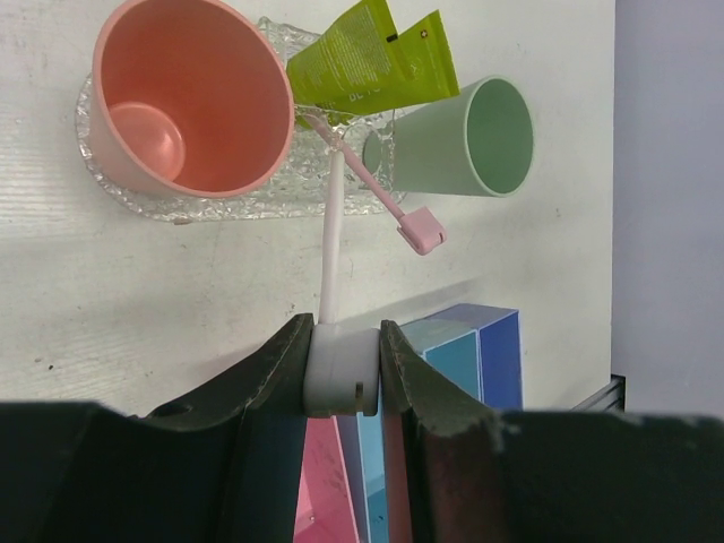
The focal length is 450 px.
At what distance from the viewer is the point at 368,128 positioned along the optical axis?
12.95 inches

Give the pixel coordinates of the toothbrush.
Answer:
(332, 221)

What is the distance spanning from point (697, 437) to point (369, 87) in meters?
0.252

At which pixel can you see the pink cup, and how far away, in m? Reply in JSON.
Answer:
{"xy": [187, 96], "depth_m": 0.274}

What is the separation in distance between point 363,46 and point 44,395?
0.929ft

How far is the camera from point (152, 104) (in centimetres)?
29.2

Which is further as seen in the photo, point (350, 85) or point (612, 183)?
point (612, 183)

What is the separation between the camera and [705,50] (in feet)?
2.140

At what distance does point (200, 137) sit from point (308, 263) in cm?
13.7

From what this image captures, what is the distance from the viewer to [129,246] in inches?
11.73

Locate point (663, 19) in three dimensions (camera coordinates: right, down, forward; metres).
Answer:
(0.474, -0.400, 0.686)

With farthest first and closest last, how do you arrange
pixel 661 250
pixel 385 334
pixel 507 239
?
pixel 661 250 → pixel 507 239 → pixel 385 334

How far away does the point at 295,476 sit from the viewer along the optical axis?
0.373ft

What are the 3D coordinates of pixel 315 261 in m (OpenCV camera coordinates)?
(-0.039, -0.013, 0.391)

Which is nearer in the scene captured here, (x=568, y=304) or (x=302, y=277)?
(x=302, y=277)

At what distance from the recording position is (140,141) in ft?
0.964

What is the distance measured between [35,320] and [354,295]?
24.7 centimetres

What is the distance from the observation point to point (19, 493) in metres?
0.030

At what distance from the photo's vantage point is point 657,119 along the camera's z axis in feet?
2.327
